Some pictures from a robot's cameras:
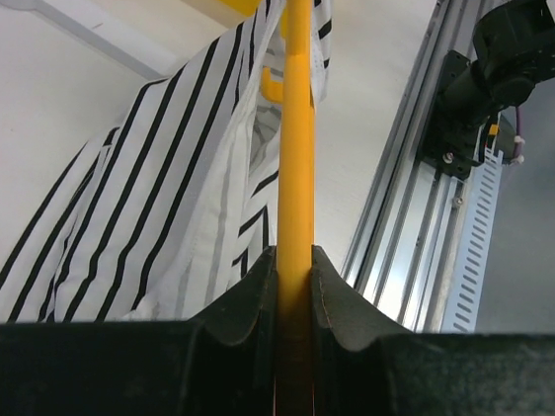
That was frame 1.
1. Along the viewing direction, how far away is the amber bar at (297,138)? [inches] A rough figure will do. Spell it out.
five inches
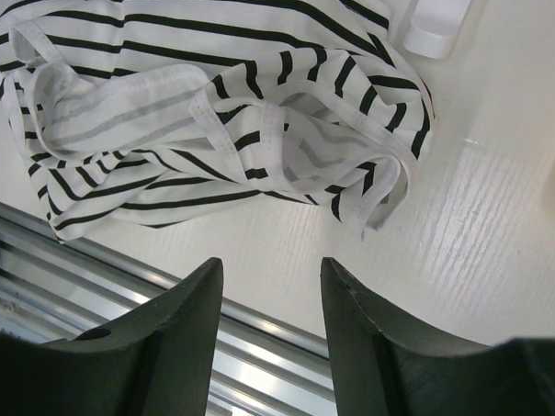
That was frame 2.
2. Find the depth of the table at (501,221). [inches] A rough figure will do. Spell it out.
nine inches
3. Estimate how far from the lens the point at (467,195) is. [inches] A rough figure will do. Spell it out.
ten inches
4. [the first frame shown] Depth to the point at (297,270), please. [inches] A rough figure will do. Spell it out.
four inches
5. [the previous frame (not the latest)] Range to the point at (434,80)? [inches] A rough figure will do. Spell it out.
twenty inches
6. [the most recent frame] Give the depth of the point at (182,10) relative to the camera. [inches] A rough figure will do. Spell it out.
nine inches
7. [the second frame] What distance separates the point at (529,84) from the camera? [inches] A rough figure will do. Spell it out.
nine inches
